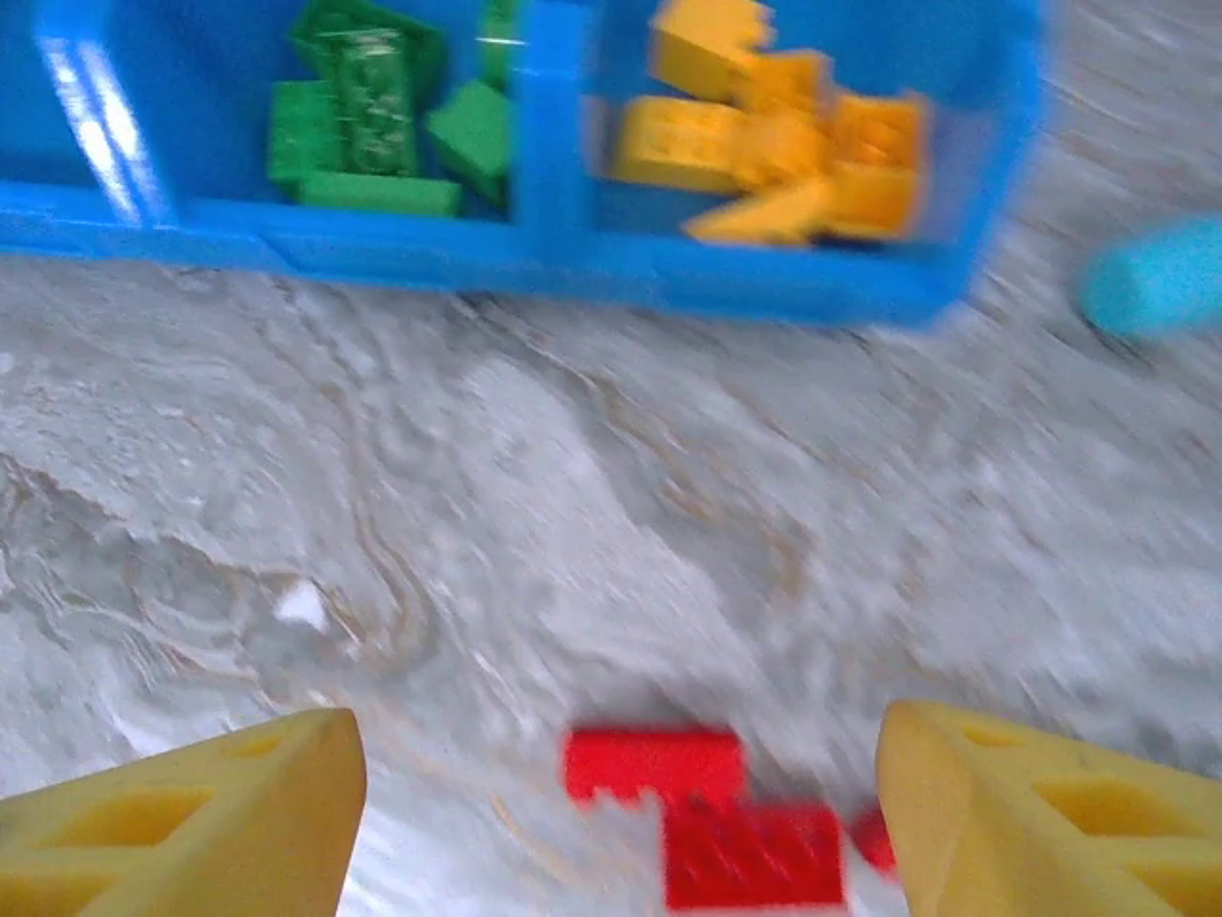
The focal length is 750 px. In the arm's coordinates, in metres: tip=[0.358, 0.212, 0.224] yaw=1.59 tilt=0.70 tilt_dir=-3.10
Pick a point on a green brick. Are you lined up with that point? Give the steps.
Green brick: at (325, 190)
Spot straight below the gripper: (633, 684)
Error right in the image ≈ -0.122 m
Error up in the image ≈ 0.197 m
Image right, in the arm's axes = (cos(yaw), sin(yaw)) = (cos(1.59), sin(1.59)) = (-0.019, 1.000)
Image up, in the arm's axes = (-sin(yaw), cos(yaw)) = (-1.000, -0.019)
Move = error right × image right + error up × image up = -0.122 × (-0.019, 1.000) + 0.197 × (-1.000, -0.019) = (-0.195, -0.126) m
New position = tip + move = (0.358, 0.212) + (-0.195, -0.126) = (0.163, 0.086) m
Length of the move = √((-0.195)² + (-0.126)²) = 0.232 m
Lined up (within 0.02 m)? 0.232 ≥ 0.02, so no
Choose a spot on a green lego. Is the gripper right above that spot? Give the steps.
Green lego: at (472, 125)
Spot straight below the gripper: (633, 684)
Error right in the image ≈ -0.062 m
Error up in the image ≈ 0.224 m
Image right, in the arm's axes = (cos(yaw), sin(yaw)) = (cos(1.59), sin(1.59)) = (-0.019, 1.000)
Image up, in the arm's axes = (-sin(yaw), cos(yaw)) = (-1.000, -0.019)
Move = error right × image right + error up × image up = -0.062 × (-0.019, 1.000) + 0.224 × (-1.000, -0.019) = (-0.223, -0.066) m
New position = tip + move = (0.358, 0.212) + (-0.223, -0.066) = (0.135, 0.146) m
Length of the move = √((-0.223)² + (-0.066)²) = 0.233 m
Lined up (within 0.02 m)? 0.233 ≥ 0.02, so no
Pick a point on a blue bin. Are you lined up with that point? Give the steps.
Blue bin: at (134, 113)
Spot straight below the gripper: (633, 684)
Error right in the image ≈ -0.164 m
Error up in the image ≈ 0.190 m
Image right, in the arm's axes = (cos(yaw), sin(yaw)) = (cos(1.59), sin(1.59)) = (-0.019, 1.000)
Image up, in the arm's axes = (-sin(yaw), cos(yaw)) = (-1.000, -0.019)
Move = error right × image right + error up × image up = -0.164 × (-0.019, 1.000) + 0.190 × (-1.000, -0.019) = (-0.187, -0.168) m
New position = tip + move = (0.358, 0.212) + (-0.187, -0.168) = (0.171, 0.044) m
Length of the move = √((-0.187)² + (-0.168)²) = 0.251 m
Lined up (within 0.02 m)? 0.251 ≥ 0.02, so no
